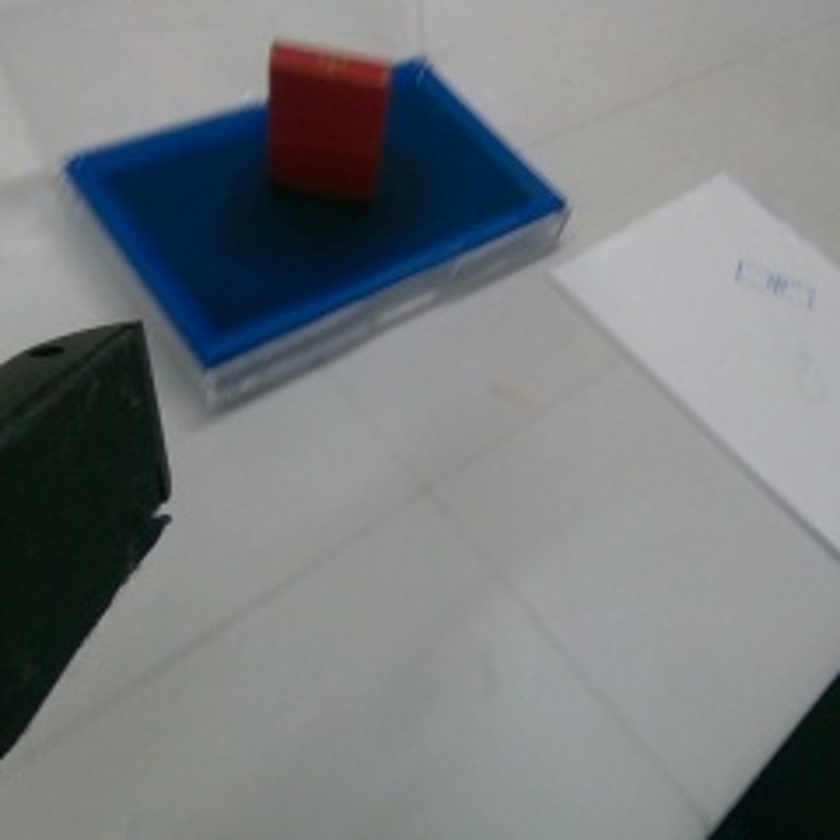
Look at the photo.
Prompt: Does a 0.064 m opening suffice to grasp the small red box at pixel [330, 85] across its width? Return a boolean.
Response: True

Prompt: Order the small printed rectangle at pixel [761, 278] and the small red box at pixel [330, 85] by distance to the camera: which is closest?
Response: small red box

